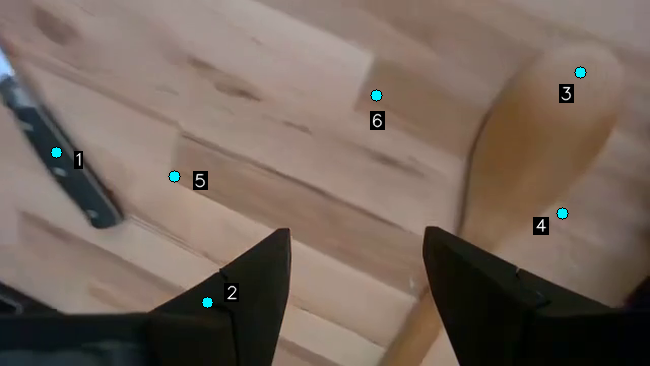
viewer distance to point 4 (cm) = 19.3
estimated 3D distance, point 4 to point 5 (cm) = 25.7
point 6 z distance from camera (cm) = 19.3
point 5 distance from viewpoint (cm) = 24.0
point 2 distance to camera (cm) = 6.1
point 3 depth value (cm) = 16.9
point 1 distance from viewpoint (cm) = 23.6
